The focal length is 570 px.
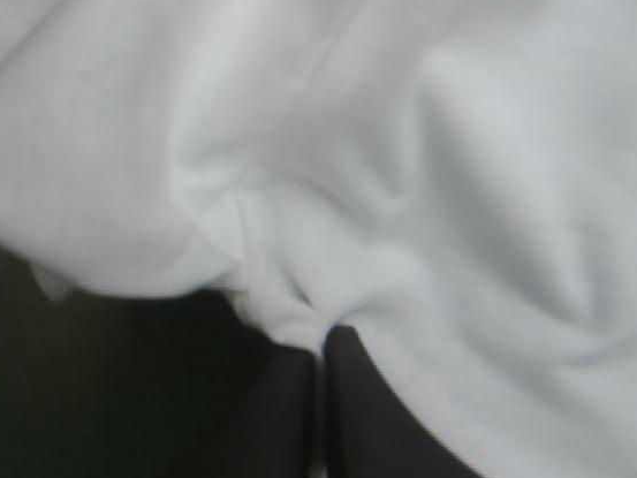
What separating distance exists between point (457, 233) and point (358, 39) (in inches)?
1.96

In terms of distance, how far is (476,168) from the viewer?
12.7cm

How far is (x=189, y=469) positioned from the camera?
0.070 metres

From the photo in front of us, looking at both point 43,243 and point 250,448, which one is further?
point 43,243

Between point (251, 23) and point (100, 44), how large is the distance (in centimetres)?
3.1

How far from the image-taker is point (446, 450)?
76 mm

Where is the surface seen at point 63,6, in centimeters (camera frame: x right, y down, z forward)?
(-5.1, -4.7, 11.4)

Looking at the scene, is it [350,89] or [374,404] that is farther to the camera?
[350,89]

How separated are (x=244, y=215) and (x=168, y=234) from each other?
0.056 ft

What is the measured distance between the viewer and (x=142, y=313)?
137 mm

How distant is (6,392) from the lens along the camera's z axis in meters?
0.141

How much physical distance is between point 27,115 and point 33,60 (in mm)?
11

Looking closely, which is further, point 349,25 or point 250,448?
point 349,25

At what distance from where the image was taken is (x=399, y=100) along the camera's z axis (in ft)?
0.410

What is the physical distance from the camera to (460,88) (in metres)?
0.125

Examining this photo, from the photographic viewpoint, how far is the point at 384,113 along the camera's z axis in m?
0.125

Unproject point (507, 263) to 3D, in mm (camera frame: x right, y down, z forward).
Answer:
(44, 6, 134)

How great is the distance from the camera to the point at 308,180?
5.06 inches

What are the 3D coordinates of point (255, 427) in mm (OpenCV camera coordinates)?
(-9, 26, 80)

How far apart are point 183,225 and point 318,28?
52mm

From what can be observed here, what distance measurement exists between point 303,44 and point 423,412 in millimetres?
91
